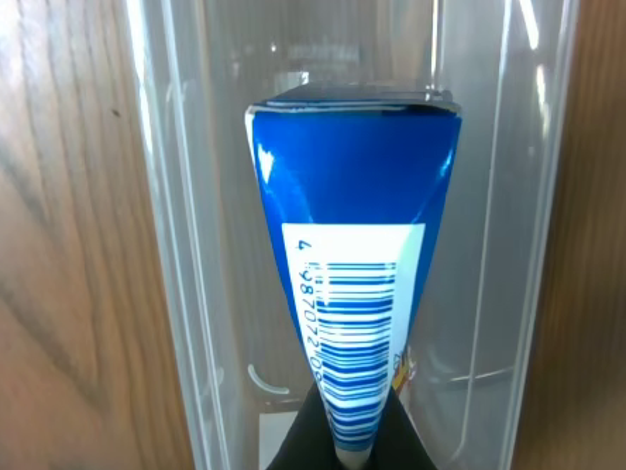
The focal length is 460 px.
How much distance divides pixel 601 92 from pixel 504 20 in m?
0.073

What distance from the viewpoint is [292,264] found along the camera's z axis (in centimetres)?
6.4

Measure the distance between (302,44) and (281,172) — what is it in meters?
0.181

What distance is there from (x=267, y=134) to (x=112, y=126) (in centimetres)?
19.1

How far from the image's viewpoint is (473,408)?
0.307 meters

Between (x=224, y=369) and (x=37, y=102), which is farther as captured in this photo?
(x=224, y=369)

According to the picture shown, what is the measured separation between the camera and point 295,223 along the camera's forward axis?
0.204 feet

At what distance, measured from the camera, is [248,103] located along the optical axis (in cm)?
22.9

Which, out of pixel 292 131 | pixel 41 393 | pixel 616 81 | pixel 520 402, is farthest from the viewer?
pixel 520 402

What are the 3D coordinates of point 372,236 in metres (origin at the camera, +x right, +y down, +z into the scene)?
(0.008, 0.000, 0.061)

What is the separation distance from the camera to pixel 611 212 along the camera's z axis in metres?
0.269

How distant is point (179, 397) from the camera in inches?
10.96

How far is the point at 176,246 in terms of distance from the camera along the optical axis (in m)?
0.249

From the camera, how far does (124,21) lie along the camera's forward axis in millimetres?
213

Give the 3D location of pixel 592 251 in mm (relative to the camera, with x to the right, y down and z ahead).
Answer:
(179, 11, 277)

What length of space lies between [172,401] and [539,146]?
26.2cm

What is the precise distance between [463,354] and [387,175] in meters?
0.262

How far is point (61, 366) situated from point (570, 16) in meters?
0.335

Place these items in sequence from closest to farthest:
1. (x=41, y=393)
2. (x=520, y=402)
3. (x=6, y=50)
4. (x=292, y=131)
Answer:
(x=292, y=131) < (x=6, y=50) < (x=41, y=393) < (x=520, y=402)

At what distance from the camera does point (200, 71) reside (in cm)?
22.2

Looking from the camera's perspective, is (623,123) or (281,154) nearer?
(281,154)

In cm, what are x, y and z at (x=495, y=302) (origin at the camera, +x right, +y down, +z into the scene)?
(11.6, 4.3, 28.1)
